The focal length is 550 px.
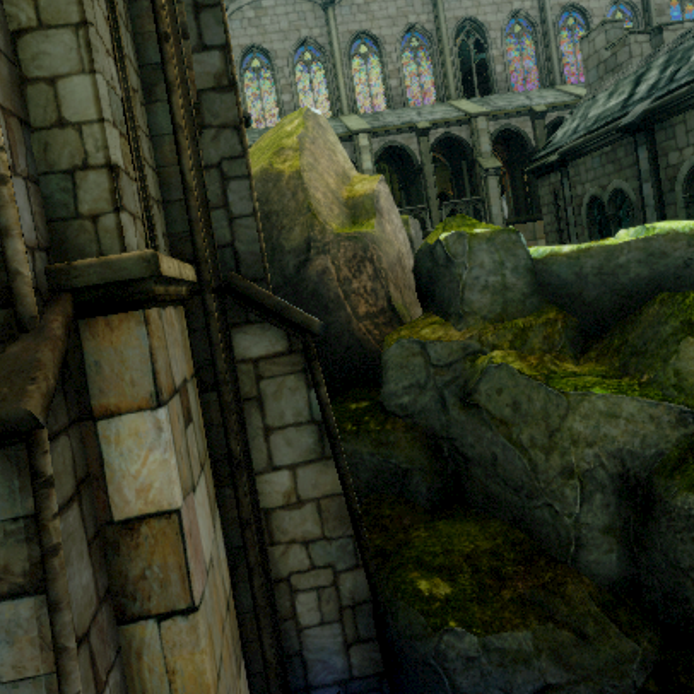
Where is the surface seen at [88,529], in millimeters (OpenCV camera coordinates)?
(-1477, 1026, 3066)

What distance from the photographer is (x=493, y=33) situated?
98.9 feet

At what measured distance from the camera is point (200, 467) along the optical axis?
4.23m

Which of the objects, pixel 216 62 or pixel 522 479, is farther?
pixel 522 479

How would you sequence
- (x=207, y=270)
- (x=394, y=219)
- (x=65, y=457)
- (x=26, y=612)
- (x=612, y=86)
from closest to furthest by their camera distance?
1. (x=26, y=612)
2. (x=65, y=457)
3. (x=207, y=270)
4. (x=394, y=219)
5. (x=612, y=86)

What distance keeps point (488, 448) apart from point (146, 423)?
12.7 feet

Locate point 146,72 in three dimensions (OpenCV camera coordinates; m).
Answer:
(-1.73, -2.37, 4.44)

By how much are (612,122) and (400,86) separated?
17.5 m

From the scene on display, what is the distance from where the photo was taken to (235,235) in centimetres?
482

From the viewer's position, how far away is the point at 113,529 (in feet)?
10.6

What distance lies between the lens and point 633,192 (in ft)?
47.5

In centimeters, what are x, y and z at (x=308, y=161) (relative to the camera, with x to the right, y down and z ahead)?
(-66, -310, 888)

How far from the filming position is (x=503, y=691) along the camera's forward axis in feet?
14.9

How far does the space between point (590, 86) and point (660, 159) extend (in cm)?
578

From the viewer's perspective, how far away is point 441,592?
4873 mm

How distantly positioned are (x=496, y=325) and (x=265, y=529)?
3.39m

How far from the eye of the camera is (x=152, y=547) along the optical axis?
3.28 m

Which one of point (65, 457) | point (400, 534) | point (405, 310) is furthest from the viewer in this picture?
point (405, 310)

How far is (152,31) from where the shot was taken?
4.42 metres

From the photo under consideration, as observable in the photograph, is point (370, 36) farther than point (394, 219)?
Yes

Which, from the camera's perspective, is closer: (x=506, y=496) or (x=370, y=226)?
(x=506, y=496)

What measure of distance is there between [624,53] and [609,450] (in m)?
15.4

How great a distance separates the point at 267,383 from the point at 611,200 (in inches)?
545
